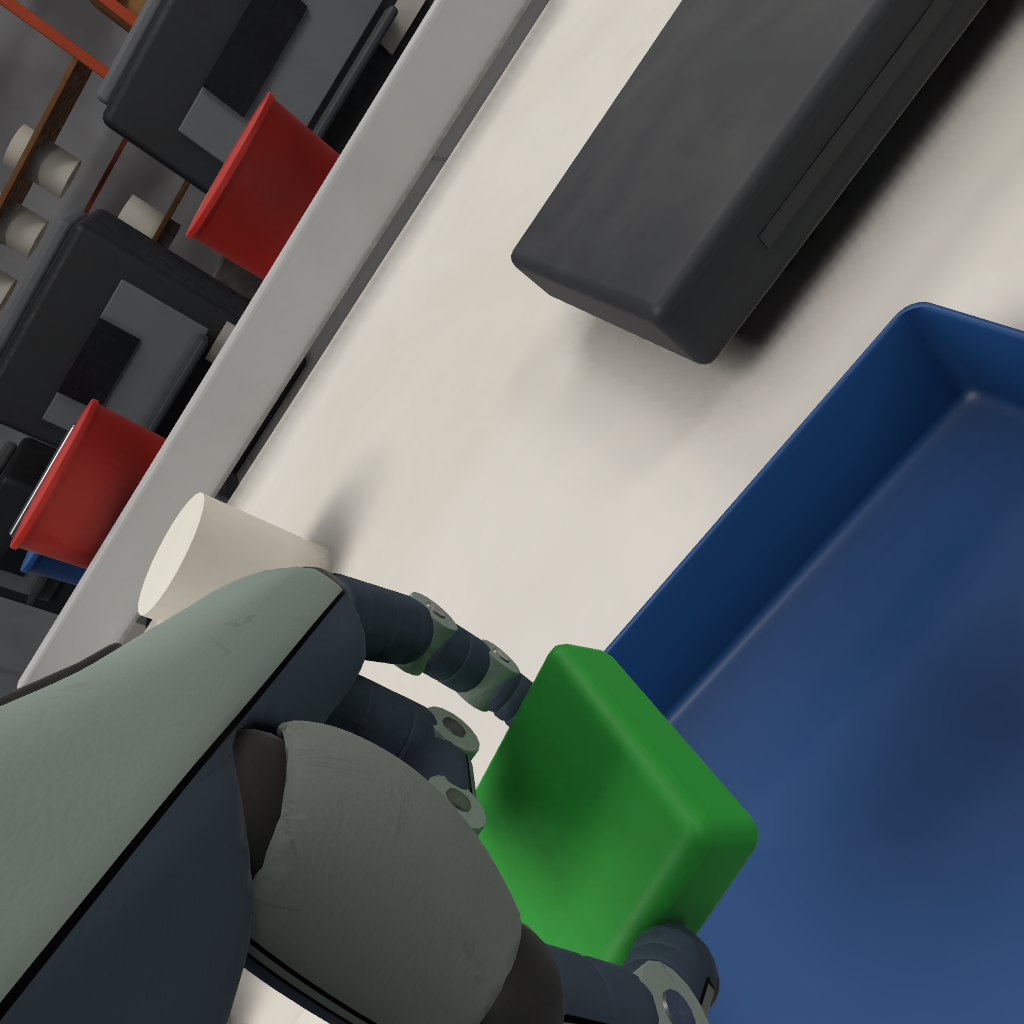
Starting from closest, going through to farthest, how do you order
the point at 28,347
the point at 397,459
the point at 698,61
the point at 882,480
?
the point at 882,480 < the point at 698,61 < the point at 397,459 < the point at 28,347

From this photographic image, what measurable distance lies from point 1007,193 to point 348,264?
856 mm

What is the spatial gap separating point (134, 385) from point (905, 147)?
4.361 meters

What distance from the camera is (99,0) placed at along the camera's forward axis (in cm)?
429.8

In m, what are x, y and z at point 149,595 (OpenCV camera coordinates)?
(-0.322, 0.074, 0.627)

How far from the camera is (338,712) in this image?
129mm

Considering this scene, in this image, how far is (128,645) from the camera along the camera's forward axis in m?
0.087

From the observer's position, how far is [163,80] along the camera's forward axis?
3.799 meters

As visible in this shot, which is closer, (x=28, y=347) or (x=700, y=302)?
(x=700, y=302)

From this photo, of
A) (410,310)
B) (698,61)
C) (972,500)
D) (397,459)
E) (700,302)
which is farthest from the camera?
(410,310)

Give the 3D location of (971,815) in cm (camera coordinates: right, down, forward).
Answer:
(14.2, 9.3, 21.8)

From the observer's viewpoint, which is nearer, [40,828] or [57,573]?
[40,828]

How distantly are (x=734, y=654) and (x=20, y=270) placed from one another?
7198 millimetres

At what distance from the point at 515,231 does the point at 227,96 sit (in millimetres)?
4099

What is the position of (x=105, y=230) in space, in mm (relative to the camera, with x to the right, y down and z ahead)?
(-2195, -1520, 3815)

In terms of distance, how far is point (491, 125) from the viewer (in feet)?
2.990

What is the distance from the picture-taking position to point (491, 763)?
16.2cm

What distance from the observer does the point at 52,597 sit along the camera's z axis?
5147 millimetres

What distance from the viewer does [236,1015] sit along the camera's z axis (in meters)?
0.478

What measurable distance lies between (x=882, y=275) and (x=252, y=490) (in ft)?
2.900

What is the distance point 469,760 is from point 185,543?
1.779 ft

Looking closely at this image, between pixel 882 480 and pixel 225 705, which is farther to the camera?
pixel 882 480

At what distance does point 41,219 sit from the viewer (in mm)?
4883
